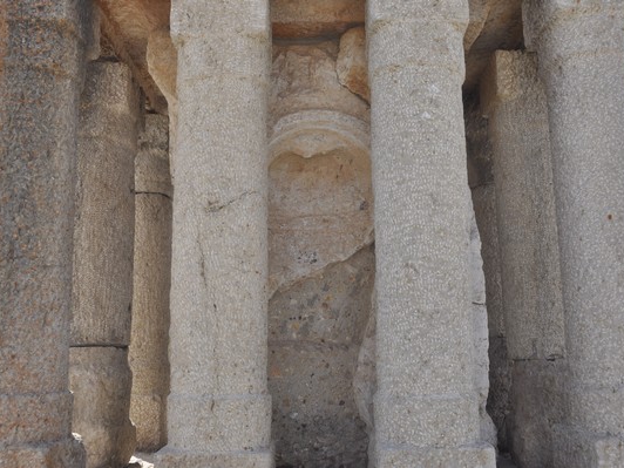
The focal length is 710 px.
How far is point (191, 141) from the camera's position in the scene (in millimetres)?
5103

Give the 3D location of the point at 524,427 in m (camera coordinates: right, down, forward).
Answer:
(1.86, 1.69, 6.19)

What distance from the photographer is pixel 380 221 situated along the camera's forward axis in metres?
4.96

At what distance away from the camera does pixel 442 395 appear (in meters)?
4.56

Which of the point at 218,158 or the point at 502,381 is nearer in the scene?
the point at 218,158

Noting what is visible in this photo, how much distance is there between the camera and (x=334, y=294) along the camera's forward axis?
247 inches

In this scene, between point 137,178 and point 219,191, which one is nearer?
point 219,191

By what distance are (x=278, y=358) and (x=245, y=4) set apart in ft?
9.56

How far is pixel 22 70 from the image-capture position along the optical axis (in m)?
5.35

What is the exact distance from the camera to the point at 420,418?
452 cm

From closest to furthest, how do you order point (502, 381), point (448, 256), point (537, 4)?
point (448, 256) < point (537, 4) < point (502, 381)

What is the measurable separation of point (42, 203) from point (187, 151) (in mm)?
1146

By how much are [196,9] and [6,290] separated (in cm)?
245

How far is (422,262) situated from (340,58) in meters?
2.28

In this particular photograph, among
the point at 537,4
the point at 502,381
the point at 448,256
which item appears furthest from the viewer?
the point at 502,381

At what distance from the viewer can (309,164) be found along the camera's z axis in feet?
21.2

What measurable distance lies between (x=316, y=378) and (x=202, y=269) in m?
1.74

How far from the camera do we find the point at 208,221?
16.3 feet

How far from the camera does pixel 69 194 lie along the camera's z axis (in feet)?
17.9

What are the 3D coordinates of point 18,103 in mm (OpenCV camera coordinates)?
(-2188, -969, 5289)

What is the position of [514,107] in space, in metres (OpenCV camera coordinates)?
(1.88, -1.17, 6.58)

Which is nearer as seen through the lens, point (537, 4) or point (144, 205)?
point (537, 4)

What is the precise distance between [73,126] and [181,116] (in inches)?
37.8
